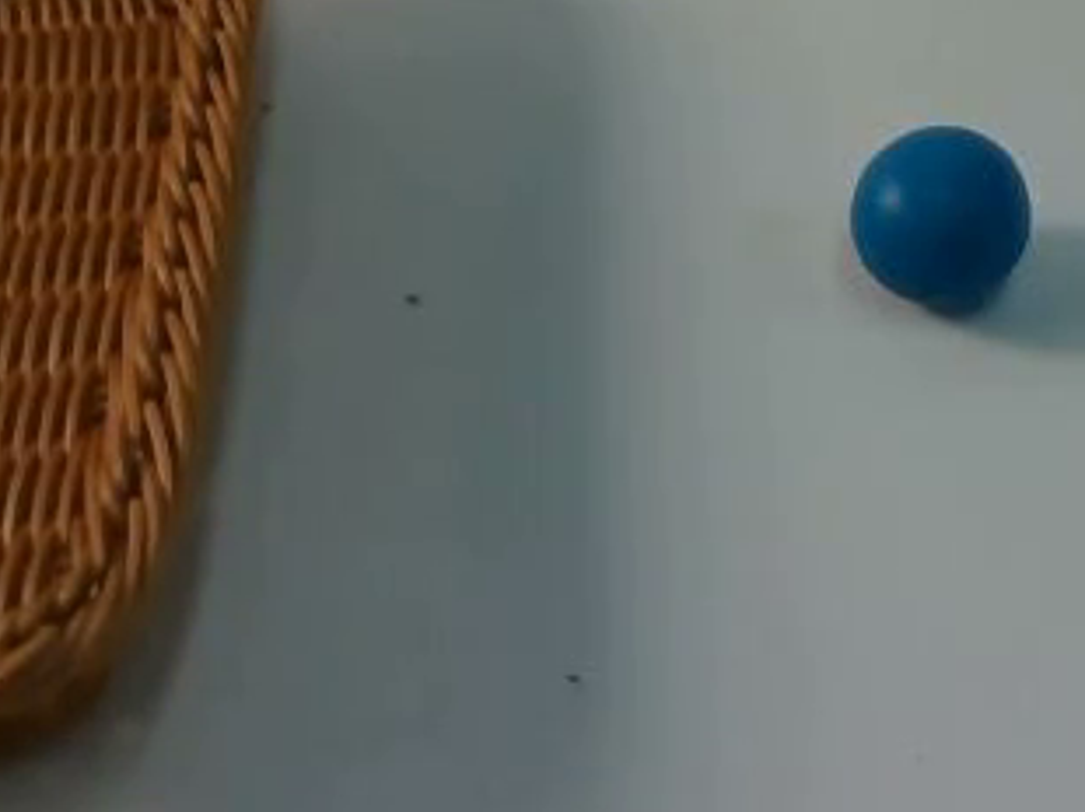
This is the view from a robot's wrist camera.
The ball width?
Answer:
4.4 centimeters
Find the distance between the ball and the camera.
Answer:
50.1 centimeters
